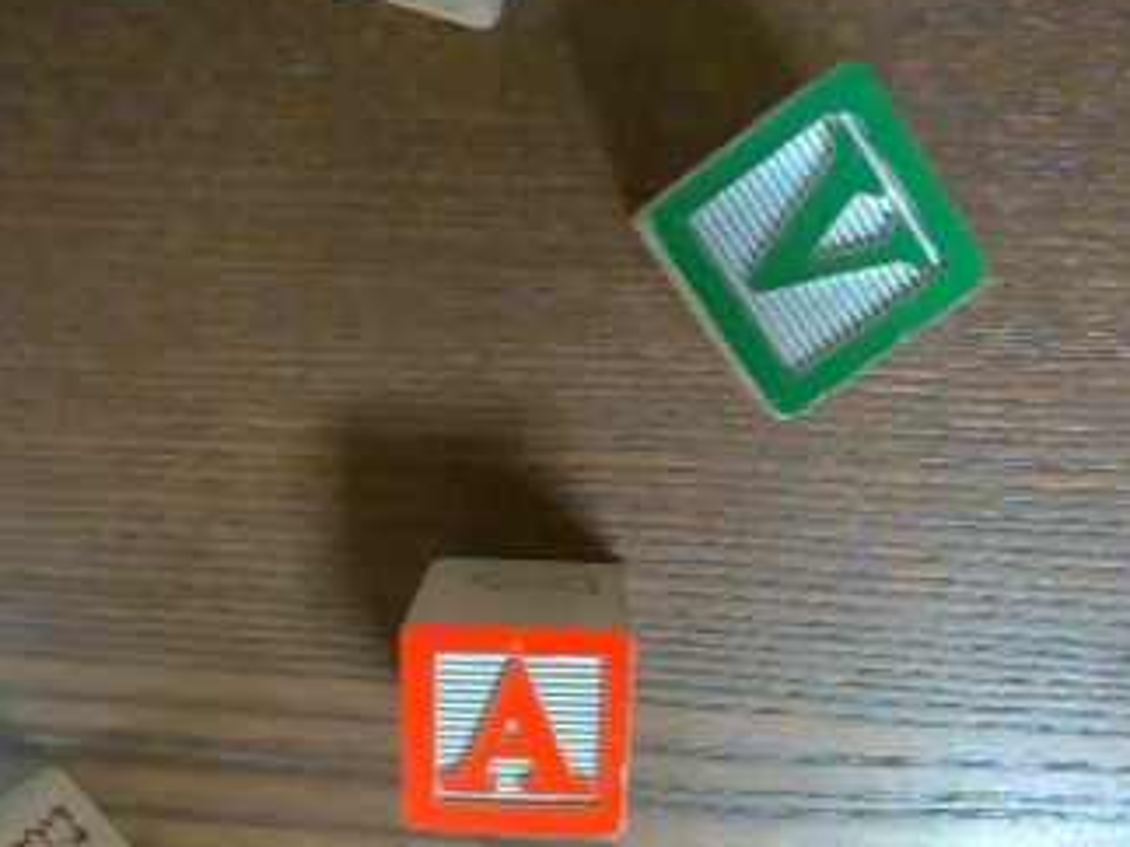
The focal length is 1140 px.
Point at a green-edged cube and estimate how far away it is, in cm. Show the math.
Position in the image: (809, 236)
Endpoints: (705, 320), (925, 165)
Span in the image = sqrt((925 - 705)**2 + (320 - 165)**2) = 269 px
Real span ~ 3.0 cm
Depth = focal length * real span / span in the image = 1140 * 3.0 / 269 = 12.7 cm
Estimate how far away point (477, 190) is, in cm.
16.1
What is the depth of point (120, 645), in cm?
18.3
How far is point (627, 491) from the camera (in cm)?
17.4
